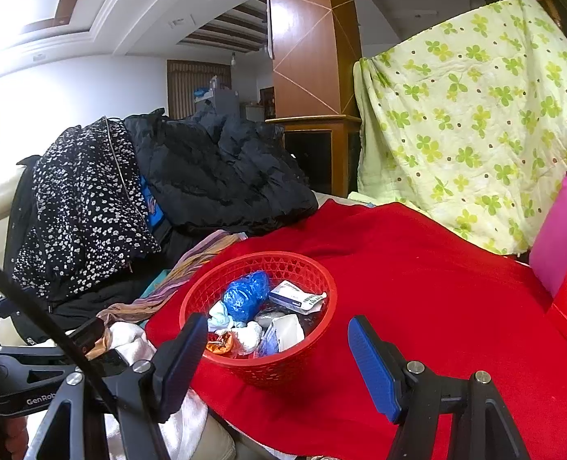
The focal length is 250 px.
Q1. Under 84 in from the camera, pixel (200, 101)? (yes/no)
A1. No

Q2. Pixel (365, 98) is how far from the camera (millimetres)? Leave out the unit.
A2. 1097

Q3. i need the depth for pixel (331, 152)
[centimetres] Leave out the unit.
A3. 114.2

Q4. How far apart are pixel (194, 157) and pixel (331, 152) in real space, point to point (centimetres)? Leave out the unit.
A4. 66.1

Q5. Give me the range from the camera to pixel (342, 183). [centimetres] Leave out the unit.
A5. 117.5

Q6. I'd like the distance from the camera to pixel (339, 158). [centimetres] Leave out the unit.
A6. 113.6

